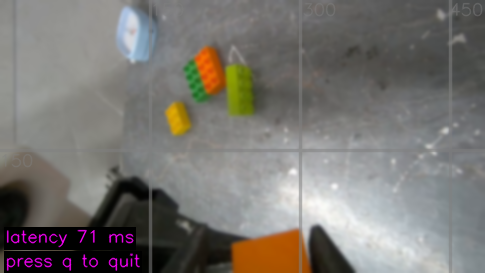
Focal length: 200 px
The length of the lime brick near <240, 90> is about 64 millimeters.
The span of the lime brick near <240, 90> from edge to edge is 35 millimeters.
